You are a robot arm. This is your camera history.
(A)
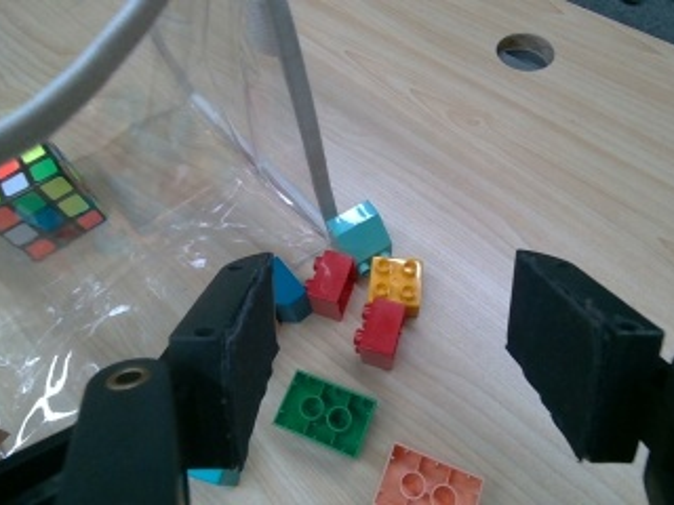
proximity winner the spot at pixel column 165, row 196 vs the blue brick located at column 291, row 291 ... the blue brick located at column 291, row 291
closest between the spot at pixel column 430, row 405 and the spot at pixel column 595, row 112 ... the spot at pixel column 430, row 405
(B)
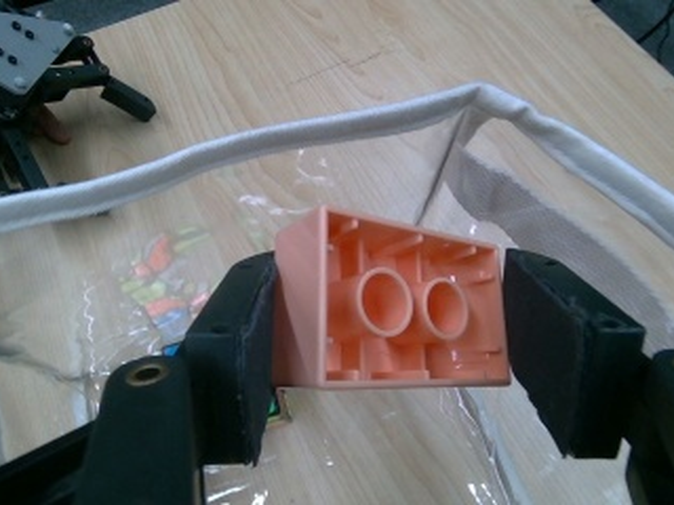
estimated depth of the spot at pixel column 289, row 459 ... 28.5 cm
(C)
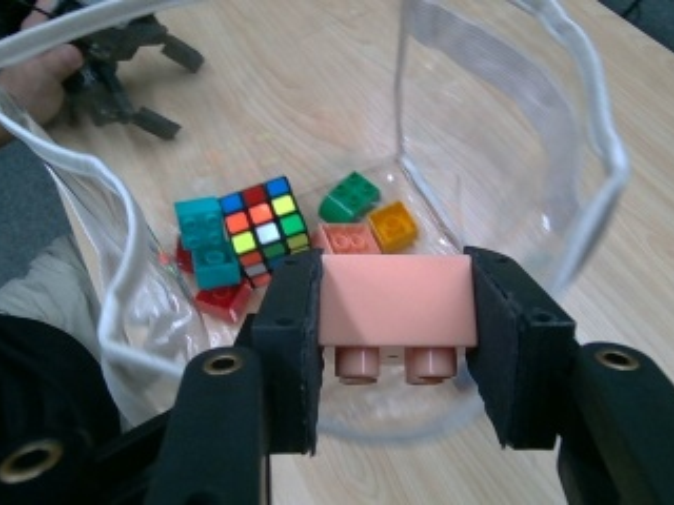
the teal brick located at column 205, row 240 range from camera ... 34.6 cm
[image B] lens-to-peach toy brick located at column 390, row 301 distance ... 9.4 cm
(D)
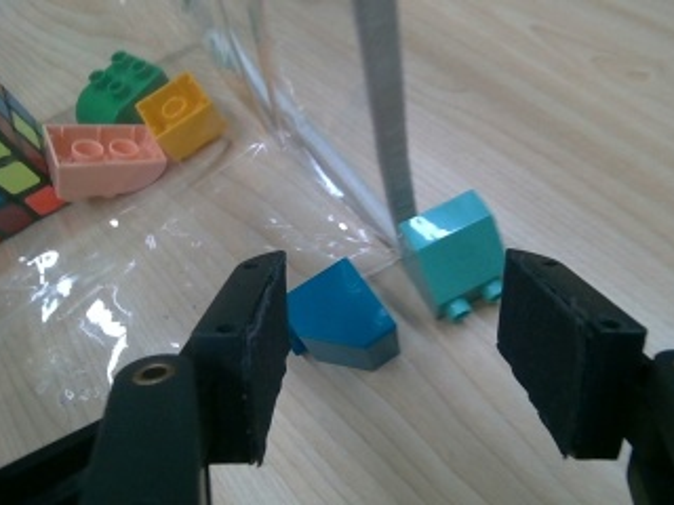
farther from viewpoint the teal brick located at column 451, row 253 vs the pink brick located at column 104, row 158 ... the pink brick
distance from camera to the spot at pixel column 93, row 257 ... 21.8 cm
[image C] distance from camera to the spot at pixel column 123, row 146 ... 46.5 cm
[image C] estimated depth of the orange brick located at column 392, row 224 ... 37.0 cm
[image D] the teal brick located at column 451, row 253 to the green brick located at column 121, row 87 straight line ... 19.1 cm
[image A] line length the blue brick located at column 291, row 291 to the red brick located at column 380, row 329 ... 5.6 cm
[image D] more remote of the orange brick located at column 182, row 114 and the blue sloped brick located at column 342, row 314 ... the orange brick
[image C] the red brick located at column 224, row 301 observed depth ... 34.9 cm
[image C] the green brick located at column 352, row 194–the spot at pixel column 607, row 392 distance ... 33.2 cm
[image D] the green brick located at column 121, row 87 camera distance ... 23.9 cm
